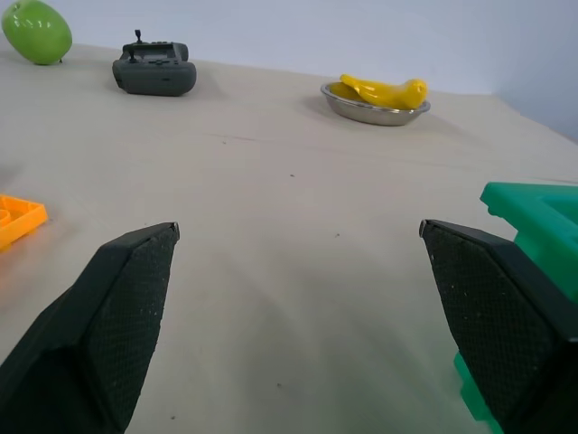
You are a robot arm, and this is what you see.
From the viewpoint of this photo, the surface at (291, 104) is 19.1 in away.
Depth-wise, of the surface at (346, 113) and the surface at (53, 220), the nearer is the surface at (53, 220).
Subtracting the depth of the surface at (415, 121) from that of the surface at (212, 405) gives -14.2 in.
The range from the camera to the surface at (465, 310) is 3.1 in.
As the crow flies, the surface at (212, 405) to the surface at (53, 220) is 6.2 in.
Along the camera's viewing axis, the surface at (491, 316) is 2.8 in out.
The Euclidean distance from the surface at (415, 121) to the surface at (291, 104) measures 6.8 in.
